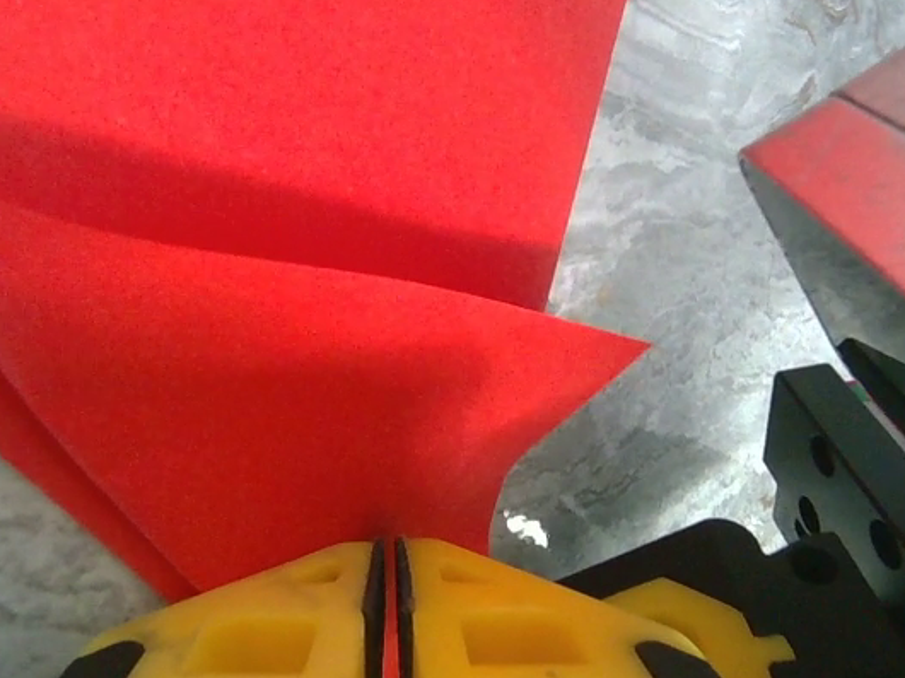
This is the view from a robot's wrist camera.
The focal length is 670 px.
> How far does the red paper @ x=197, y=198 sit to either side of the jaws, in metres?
Left by 0.019 metres
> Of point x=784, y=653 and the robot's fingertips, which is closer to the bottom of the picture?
Point x=784, y=653
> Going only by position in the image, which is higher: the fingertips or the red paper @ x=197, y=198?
The red paper @ x=197, y=198
